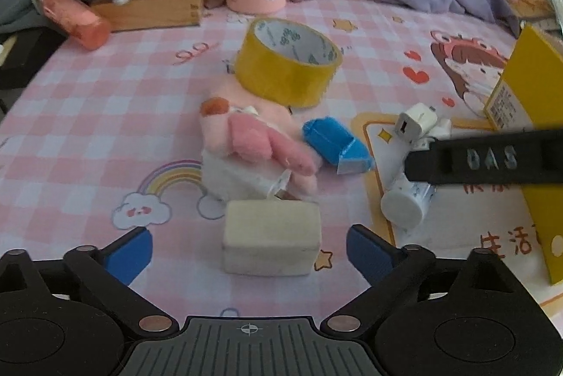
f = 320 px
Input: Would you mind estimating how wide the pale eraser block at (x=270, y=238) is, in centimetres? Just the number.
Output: 4.9
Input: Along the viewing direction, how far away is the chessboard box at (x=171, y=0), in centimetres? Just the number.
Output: 34.7
